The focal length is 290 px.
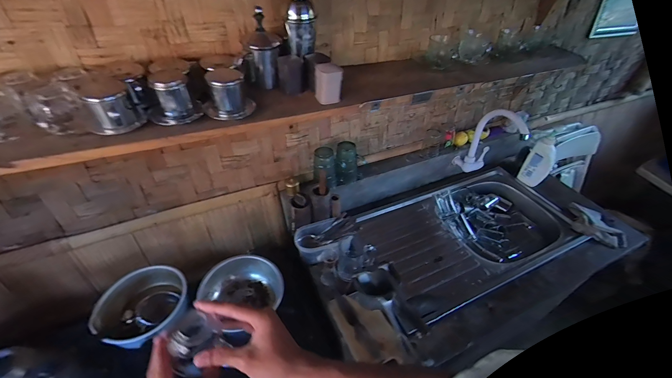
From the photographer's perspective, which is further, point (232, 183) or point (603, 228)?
point (603, 228)

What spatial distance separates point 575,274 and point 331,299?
730mm

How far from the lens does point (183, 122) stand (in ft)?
1.858

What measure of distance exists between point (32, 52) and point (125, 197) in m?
0.341

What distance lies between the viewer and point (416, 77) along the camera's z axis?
2.700ft

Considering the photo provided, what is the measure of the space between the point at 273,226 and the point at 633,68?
197.4cm

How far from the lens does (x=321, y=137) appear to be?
908mm

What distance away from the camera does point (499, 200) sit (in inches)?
43.51

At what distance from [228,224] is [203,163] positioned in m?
0.211

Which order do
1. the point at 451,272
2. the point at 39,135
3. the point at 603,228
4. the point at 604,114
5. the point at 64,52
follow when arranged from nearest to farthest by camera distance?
1. the point at 39,135
2. the point at 64,52
3. the point at 451,272
4. the point at 603,228
5. the point at 604,114

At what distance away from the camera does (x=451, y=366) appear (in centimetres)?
67.7

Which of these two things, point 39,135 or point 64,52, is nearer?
point 39,135

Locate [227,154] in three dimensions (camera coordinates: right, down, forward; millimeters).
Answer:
(-301, -96, 802)

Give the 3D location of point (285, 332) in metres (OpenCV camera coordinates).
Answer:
(-0.067, 0.192, 0.389)

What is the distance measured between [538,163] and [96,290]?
150.2cm

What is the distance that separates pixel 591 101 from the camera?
4.988ft

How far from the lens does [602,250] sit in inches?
36.38

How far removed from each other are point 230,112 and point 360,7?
17.92 inches

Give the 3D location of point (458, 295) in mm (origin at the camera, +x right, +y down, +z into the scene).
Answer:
(333, 290, 790)

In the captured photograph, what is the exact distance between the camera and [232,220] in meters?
0.895

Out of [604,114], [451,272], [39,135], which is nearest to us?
[39,135]

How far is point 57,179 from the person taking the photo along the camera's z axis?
654 mm
